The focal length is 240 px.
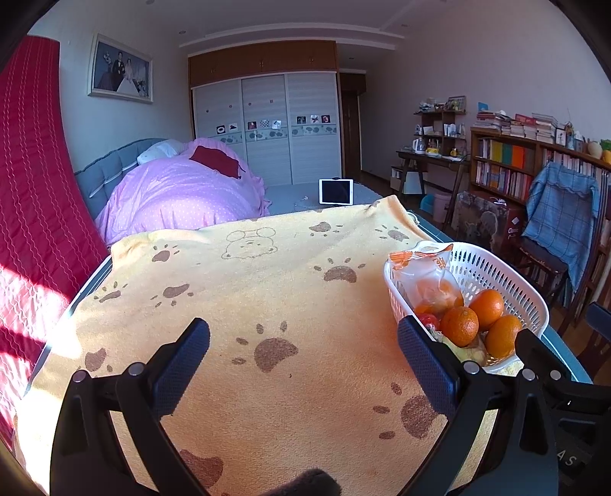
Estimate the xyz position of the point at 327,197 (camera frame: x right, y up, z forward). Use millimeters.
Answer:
(161, 360, 1536)

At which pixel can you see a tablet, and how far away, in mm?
(336, 191), 1494 mm

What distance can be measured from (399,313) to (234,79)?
4.033 metres

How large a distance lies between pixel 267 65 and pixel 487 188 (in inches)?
136.82

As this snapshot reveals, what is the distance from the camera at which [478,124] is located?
4.881 ft

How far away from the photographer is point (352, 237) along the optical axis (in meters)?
0.415

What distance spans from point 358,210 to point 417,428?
45.6cm

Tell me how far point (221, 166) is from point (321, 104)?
244.2cm

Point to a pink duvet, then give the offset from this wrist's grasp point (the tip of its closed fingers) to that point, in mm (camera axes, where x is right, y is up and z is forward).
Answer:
[179, 194], offset (-565, 296, 819)

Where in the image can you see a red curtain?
(34, 198)

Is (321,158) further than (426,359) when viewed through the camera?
Yes

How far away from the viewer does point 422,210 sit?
2772 mm

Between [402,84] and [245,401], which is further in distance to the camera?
[402,84]

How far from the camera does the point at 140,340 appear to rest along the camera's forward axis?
223 millimetres

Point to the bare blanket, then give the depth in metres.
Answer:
(267,297), 0.292 metres

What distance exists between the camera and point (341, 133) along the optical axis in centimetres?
345.2

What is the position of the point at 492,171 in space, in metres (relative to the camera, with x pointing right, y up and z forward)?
(1.750, 0.743, 1.550)

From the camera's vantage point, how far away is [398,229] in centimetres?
44.0

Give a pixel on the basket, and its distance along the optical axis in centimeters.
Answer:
(496,274), 21.4 centimeters

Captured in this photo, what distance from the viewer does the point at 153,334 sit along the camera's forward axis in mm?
233

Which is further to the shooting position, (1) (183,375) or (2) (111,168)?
(2) (111,168)

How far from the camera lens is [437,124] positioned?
7.759ft
